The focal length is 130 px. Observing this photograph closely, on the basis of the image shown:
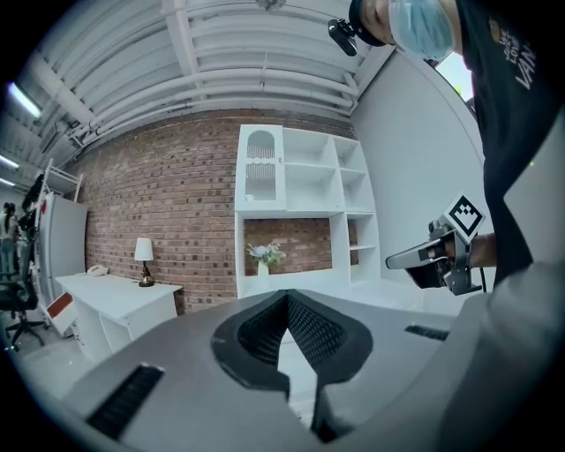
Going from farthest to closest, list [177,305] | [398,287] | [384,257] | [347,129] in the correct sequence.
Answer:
[347,129] → [384,257] → [177,305] → [398,287]

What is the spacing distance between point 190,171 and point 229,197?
47.2cm

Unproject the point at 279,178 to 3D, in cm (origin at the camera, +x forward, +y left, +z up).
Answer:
(79.5, 2.8, 28.3)

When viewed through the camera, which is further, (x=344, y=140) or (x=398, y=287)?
(x=344, y=140)

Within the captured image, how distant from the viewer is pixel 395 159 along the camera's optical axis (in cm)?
95.4

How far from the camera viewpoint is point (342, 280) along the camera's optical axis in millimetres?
874

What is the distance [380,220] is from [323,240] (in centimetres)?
67.7

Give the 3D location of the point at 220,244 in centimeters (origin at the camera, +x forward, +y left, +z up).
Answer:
(99.0, 50.2, -15.3)

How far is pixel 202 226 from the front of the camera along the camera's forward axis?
98.3 centimetres

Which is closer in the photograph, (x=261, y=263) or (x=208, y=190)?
(x=261, y=263)

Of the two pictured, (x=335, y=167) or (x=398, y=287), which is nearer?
(x=398, y=287)

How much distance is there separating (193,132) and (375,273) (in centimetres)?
211.8

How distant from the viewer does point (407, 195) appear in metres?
0.89

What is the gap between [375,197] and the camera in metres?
1.25

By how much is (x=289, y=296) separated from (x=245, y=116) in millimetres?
1706

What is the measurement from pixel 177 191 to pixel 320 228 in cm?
131.9

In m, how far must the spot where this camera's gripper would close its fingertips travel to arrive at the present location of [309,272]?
0.98

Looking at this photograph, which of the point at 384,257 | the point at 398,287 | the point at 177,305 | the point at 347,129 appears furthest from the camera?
the point at 347,129

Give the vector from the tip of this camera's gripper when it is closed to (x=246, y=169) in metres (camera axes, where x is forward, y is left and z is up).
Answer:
(0.664, 0.237, 0.392)

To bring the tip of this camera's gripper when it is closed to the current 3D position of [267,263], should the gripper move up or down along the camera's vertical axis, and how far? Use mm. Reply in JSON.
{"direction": "down", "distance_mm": 196}

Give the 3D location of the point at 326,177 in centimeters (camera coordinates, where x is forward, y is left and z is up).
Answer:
(103.8, -34.7, 38.6)

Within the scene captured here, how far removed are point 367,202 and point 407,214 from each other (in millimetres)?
397

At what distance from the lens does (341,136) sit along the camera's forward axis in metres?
1.36

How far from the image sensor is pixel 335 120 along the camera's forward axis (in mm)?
1399

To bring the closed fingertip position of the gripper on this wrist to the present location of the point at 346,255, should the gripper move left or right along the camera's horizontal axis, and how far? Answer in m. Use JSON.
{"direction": "right", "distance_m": 0.415}

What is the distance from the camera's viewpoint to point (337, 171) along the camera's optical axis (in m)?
0.90

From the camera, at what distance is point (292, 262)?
1067 mm
